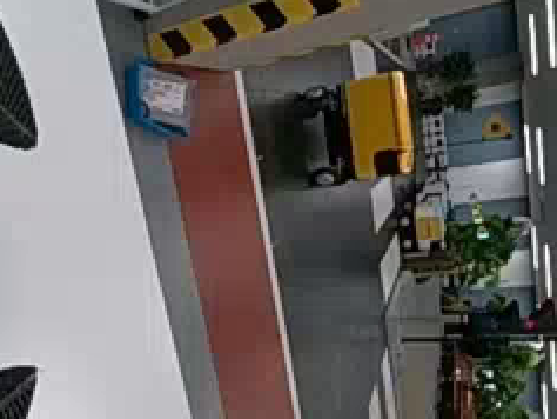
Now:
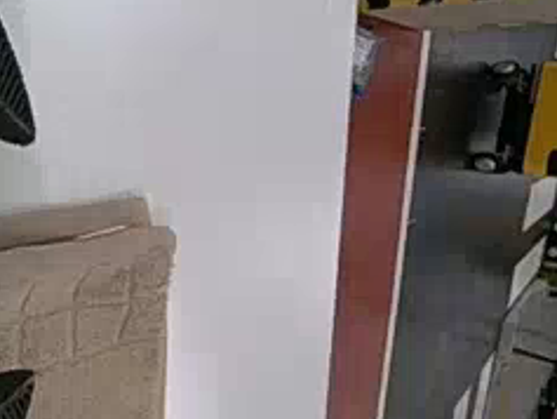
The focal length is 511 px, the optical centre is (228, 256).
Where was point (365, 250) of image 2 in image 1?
[238, 283]
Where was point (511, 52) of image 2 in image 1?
[316, 80]
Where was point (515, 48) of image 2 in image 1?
[319, 76]
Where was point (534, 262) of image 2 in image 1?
[395, 257]
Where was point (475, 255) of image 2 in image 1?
[342, 263]
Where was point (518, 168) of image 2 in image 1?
[352, 175]
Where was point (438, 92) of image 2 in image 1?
[263, 124]
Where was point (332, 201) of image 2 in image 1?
[125, 202]
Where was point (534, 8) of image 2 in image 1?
[315, 33]
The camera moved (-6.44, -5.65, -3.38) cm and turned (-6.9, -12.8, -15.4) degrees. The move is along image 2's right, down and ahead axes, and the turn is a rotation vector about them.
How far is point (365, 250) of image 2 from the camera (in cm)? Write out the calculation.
In image 1: (238, 283)
Lens distortion: small
Without the rotation = (238, 283) rotated by (6.9, 12.8, 15.4) degrees = (354, 239)
Disparity in x = 354 - 365 = -11 px
Pixels from centre = 354 - 228 = 126 px
Depth = (focal length * move right - pixels from centre * move ahead) / disparity = (511 * (-6.44) - 126 * (-3.38)) / (-11) = (-3290.84 - (-425.88)) / (-11) = -2864.96 / (-11) = 260.5 cm
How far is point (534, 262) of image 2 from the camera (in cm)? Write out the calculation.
In image 1: (395, 257)
Lens distortion: small
Without the rotation = (395, 257) rotated by (6.9, 12.8, 15.4) degrees = (534, 258)
Disparity in y = 258 - 262 = -4 px, too small to triangulate
Depth: about 707.5 cm
